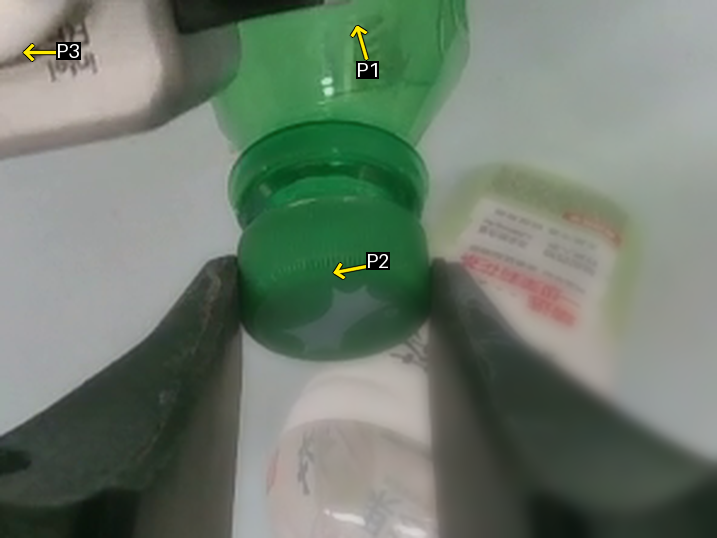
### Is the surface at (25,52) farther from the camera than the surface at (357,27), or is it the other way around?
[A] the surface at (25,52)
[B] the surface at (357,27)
[B] the surface at (357,27)

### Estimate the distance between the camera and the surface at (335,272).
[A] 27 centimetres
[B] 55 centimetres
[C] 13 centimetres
[C] 13 centimetres

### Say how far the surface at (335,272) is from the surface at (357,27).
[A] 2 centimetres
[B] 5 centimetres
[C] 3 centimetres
[B] 5 centimetres

